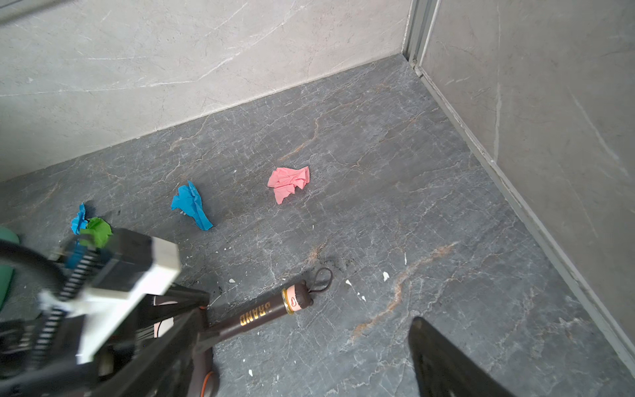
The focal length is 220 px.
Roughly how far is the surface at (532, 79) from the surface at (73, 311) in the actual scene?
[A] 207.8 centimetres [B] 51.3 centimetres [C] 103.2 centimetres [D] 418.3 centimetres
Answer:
[B]
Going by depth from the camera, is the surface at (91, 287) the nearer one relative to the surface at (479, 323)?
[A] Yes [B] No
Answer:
[A]
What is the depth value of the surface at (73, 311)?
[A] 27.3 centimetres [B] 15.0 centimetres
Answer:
[B]
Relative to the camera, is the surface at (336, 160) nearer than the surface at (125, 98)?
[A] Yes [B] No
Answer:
[A]
